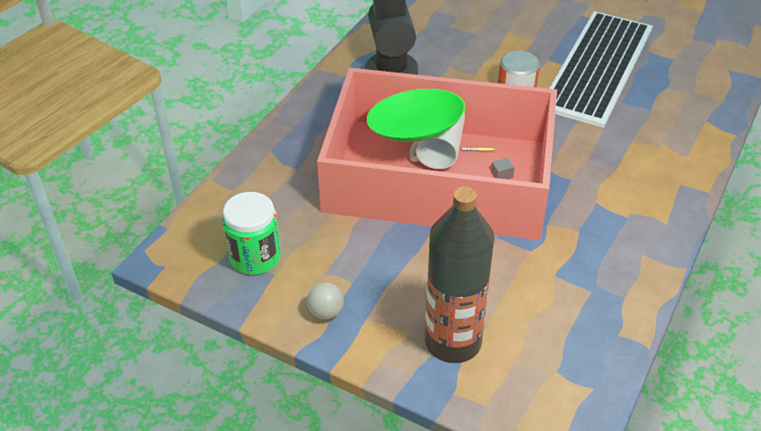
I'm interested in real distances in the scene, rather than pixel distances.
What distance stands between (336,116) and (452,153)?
22.4 cm

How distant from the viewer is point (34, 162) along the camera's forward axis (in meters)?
2.06

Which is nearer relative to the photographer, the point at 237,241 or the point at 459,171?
the point at 237,241

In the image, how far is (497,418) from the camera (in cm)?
134.5

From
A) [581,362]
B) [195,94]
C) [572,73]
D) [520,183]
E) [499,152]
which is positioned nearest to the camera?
[581,362]

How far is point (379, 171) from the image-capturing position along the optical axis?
1.54 m

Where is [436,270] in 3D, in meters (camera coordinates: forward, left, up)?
(1.287, -0.077, -0.076)

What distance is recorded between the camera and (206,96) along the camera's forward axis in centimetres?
295.1

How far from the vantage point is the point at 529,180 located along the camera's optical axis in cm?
168.6

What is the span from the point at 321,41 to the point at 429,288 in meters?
1.96

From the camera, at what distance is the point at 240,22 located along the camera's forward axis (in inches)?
127.31

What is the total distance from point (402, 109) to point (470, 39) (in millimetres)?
380

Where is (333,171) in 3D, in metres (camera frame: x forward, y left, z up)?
(1.563, 0.078, 0.072)

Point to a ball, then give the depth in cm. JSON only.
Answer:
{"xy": [325, 301], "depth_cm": 143.4}

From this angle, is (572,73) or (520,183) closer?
(520,183)

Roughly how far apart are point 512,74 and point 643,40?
0.40 m

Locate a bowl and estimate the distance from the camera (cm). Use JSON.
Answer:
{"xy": [415, 114], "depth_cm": 168.9}

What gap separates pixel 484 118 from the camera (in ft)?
5.72

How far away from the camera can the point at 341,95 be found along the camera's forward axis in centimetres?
167.4
